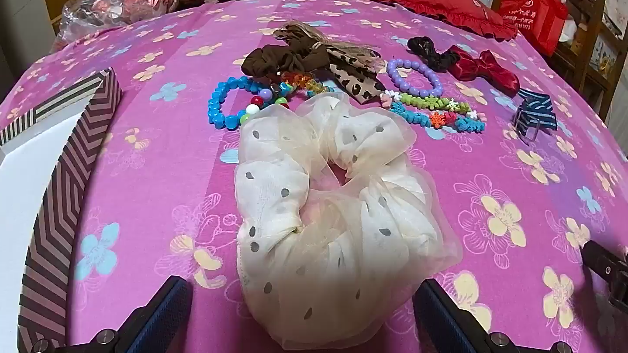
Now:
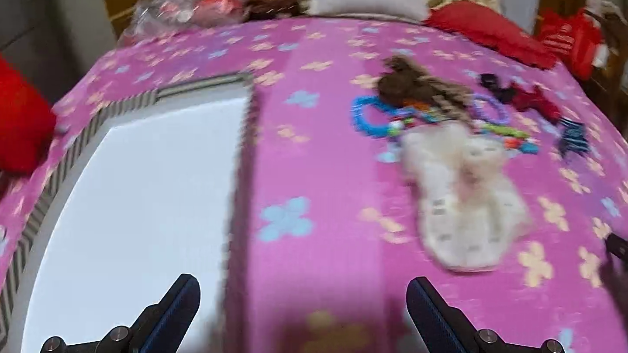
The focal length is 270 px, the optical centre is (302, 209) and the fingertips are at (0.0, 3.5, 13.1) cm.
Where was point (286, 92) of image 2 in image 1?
[156, 86]
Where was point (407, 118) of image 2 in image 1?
[276, 98]
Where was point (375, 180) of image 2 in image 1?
[207, 192]
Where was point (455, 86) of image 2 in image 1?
[356, 48]
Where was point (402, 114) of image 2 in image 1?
[265, 94]
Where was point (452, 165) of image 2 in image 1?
[307, 161]
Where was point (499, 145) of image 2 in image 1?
[403, 123]
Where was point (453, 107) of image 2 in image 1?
[351, 77]
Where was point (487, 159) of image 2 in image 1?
[372, 145]
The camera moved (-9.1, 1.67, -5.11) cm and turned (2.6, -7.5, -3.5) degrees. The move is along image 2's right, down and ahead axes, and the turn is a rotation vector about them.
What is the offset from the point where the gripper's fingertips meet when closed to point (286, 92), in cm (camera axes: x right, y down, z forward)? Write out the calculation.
Same point in image 1: (156, 86)
Lens distortion: too large to triangulate
Estimated depth ~ 29.8 cm
Right of the camera ~ -1.9 cm
Down from the camera ~ -13.9 cm
Offset = (right, down, depth) - fingertips = (-1.9, -13.9, 29.8) - (0.0, 3.5, 13.1) = (-1.9, -17.4, 16.7) cm
Between the fingers? no
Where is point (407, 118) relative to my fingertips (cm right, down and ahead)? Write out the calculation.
Same point in image 1: (276, 98)
Lens distortion: too large to triangulate
Estimated depth ~ 23.9 cm
Right of the camera ~ 10.3 cm
Down from the camera ~ -8.9 cm
Offset = (right, down, depth) - fingertips = (10.3, -8.9, 23.9) - (0.0, 3.5, 13.1) = (10.3, -12.4, 10.8) cm
Between the fingers? no
